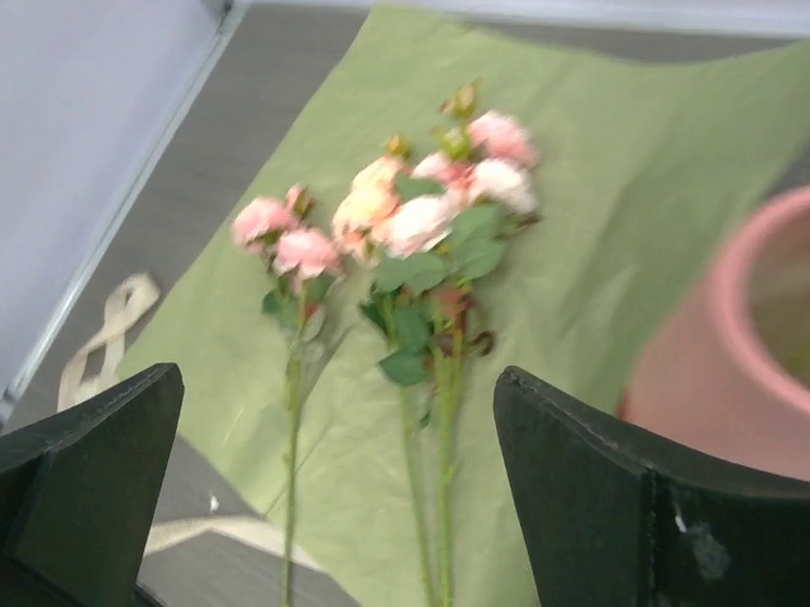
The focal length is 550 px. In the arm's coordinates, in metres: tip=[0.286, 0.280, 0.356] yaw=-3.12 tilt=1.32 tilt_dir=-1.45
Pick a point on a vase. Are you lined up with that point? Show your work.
Vase: at (795, 426)
Going straight down, the gripper lands at: (492, 497)
Error right in the picture ~ 0.128 m
Error up in the picture ~ -0.008 m (measured in the arm's xy plane; from this camera angle, the point appears above the landing spot)
Picture right, in the arm's axes = (cos(yaw), sin(yaw)) = (cos(-3.12), sin(-3.12)) = (-1.000, -0.022)
Picture up, in the arm's axes = (-sin(yaw), cos(yaw)) = (0.022, -1.000)
Move = error right * picture right + error up * picture up = 0.128 * (-1.000, -0.022) + (-0.008) * (0.022, -1.000) = (-0.128, 0.005) m
New position = tip + move = (0.286, 0.280) + (-0.128, 0.005) = (0.158, 0.285) m
Distance to move = sqrt((-0.128)**2 + 0.005**2) = 0.128 m
Lined up (within 0.02 m)? 0.128 >= 0.02, so no
